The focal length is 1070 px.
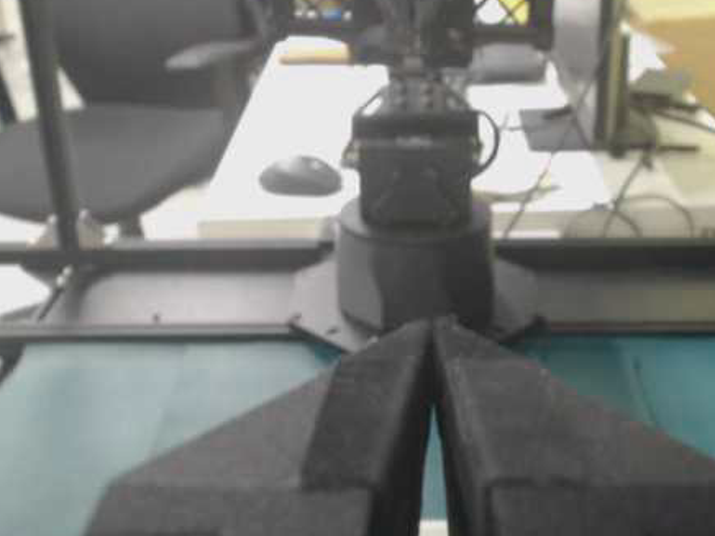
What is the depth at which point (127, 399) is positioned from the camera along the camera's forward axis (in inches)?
28.66

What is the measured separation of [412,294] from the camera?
2.493 feet

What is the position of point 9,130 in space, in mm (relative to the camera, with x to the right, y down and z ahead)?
(-651, -257, 2052)

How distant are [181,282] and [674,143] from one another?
0.677 m

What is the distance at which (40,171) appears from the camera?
185.2 cm

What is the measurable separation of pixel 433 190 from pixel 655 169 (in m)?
0.542

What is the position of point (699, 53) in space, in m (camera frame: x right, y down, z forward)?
(0.842, -0.530, 2.621)

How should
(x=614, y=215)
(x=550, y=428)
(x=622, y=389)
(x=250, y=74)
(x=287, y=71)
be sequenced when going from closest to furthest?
(x=550, y=428), (x=622, y=389), (x=614, y=215), (x=287, y=71), (x=250, y=74)

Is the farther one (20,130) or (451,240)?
(20,130)

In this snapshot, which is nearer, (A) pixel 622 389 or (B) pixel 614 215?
(A) pixel 622 389

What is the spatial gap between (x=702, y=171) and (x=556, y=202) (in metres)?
0.198

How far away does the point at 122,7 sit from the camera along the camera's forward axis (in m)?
2.130

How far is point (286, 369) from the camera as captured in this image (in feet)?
2.483

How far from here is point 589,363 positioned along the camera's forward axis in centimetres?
75.9

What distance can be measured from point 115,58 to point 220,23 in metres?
0.235

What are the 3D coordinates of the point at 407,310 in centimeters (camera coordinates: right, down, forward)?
(3.6, 3.1, 76.4)

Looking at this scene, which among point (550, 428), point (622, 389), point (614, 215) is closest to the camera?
point (550, 428)

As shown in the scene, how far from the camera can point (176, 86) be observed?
215.9 cm

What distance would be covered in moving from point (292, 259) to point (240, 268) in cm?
4.5

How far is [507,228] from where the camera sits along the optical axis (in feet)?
3.589

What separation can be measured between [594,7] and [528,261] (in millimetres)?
482

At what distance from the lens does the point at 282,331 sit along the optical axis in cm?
79.8

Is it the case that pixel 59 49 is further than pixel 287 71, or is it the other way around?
pixel 59 49
